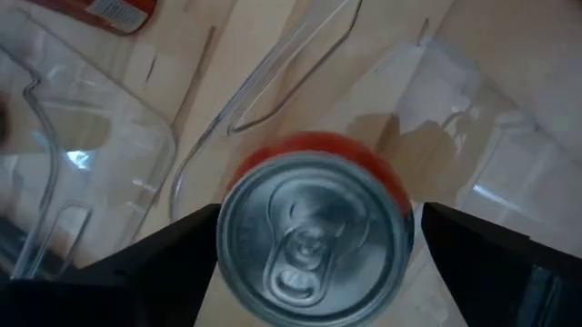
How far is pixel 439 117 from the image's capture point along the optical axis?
0.190 m

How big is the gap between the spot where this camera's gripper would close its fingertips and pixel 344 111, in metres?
0.114

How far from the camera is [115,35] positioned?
0.244 m

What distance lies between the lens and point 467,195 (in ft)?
0.629

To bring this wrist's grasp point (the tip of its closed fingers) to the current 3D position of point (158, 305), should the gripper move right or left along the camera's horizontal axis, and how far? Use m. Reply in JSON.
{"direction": "left", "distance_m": 0.041}

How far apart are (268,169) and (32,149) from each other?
1.026ft

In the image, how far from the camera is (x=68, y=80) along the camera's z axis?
10.27 inches

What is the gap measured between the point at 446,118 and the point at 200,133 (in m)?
0.179

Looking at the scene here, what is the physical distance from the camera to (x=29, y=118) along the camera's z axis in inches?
10.93

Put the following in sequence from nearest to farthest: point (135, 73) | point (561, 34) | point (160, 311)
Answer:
1. point (160, 311)
2. point (561, 34)
3. point (135, 73)

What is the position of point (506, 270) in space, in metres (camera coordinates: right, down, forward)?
(0.051, 0.025, 0.069)

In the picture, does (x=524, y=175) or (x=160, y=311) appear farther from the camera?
(x=524, y=175)

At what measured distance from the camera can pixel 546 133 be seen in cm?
17.7

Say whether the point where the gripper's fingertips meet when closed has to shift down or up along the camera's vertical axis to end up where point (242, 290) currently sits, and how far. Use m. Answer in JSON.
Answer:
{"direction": "down", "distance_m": 0.021}

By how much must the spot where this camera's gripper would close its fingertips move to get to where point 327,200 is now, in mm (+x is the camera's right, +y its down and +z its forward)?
(0, -9, -21)

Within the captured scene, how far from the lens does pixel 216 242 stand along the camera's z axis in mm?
93

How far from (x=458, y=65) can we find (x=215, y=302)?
0.843 feet

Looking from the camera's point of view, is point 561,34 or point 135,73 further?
point 135,73

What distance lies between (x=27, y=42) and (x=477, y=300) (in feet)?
1.246

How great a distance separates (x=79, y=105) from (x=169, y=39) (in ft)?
0.356

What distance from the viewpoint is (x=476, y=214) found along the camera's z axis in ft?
0.629

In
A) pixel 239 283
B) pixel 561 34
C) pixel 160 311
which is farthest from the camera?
pixel 561 34

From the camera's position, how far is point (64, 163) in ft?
0.897

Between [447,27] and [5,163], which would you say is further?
[5,163]

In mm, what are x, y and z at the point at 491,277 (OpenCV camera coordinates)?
(50, 28, 74)

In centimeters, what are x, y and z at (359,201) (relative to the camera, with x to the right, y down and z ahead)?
(2.0, 1.0, 8.7)

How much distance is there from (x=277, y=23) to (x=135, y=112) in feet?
0.461
